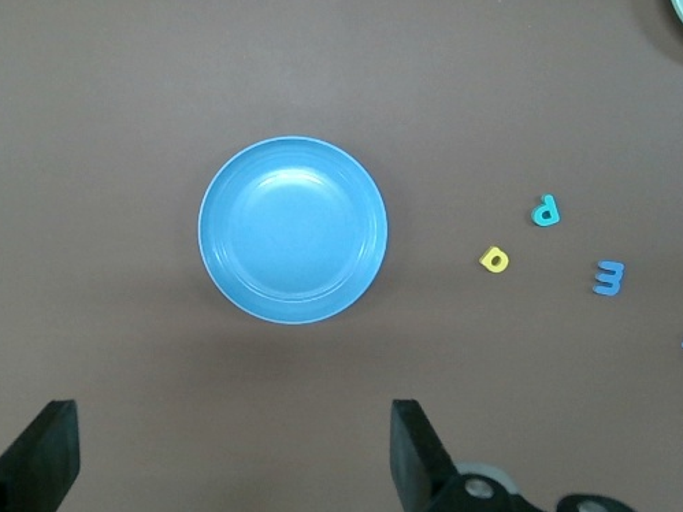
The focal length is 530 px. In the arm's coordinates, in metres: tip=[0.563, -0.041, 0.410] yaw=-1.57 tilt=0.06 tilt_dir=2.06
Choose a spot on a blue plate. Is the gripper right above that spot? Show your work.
Blue plate: at (290, 218)
Where the gripper would land: (281, 224)
Gap right in the picture ≈ 0.010 m
Gap up in the picture ≈ 0.006 m
Picture right, in the arm's axes = (cos(yaw), sin(yaw)) = (cos(-1.57), sin(-1.57)) = (0.001, -1.000)
Picture up, in the arm's axes = (-sin(yaw), cos(yaw)) = (1.000, 0.001)
Move = gap right × picture right + gap up × picture up = 0.010 × (0.001, -1.000) + 0.006 × (1.000, 0.001) = (0.006, -0.010) m
Goal = tip + move = (0.563, -0.041) + (0.006, -0.010) = (0.569, -0.051) m
Length of the move = √(0.006² + (-0.010)²) = 0.012 m
Lined up (within 0.02 m)? 0.012 < 0.02, so yes
